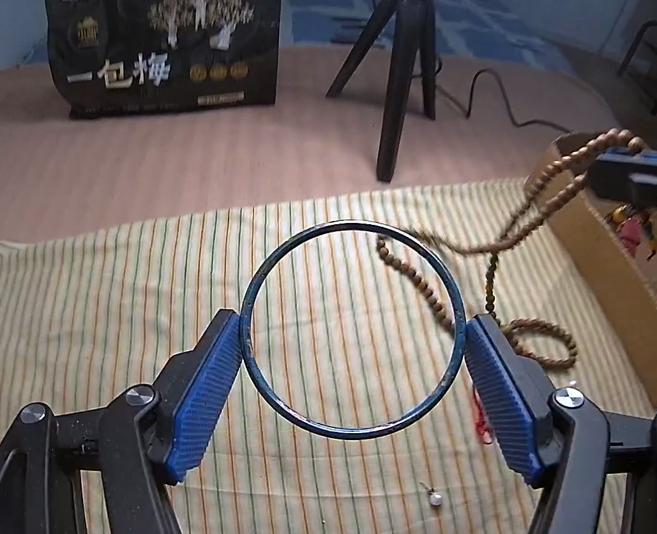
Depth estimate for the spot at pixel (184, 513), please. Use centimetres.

18.1 cm

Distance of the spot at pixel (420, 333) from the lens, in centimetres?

25.8 cm

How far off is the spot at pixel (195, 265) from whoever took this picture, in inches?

10.5 in

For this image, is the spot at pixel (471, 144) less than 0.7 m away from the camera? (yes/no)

Yes

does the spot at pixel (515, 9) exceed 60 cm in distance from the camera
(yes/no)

Yes

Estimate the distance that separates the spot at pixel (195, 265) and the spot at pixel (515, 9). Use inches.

72.8 in

